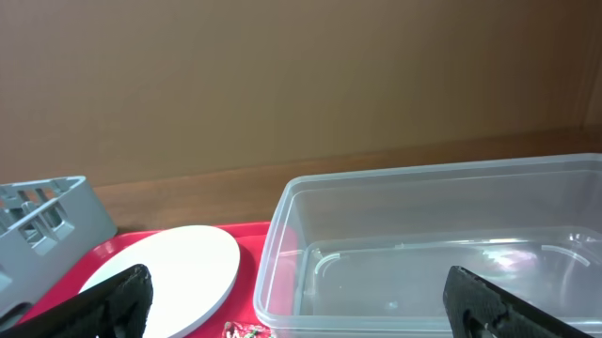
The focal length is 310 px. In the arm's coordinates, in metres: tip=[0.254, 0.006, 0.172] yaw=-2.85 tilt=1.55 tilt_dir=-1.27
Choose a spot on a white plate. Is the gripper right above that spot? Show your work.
White plate: pixel (169, 272)
Where the gripper would land: below the image
Offset right in the image ≈ -0.189 m
Offset up in the image ≈ 0.211 m
Image right, in the arm's axes = (cos(yaw), sin(yaw)) = (cos(-2.85), sin(-2.85)) = (-0.958, -0.287)
Image up, in the arm's axes = (-sin(yaw), cos(yaw)) = (0.287, -0.958)
Move = offset right * image right + offset up * image up = -0.189 * (-0.958, -0.287) + 0.211 * (0.287, -0.958) = (0.242, -0.148) m
Target = tip + move = (0.254, 0.006) + (0.242, -0.148) = (0.496, -0.142) m
Distance to move = sqrt(0.242^2 + (-0.148)^2) = 0.284 m
Lined up (within 0.02 m)? 0.284 >= 0.02, so no
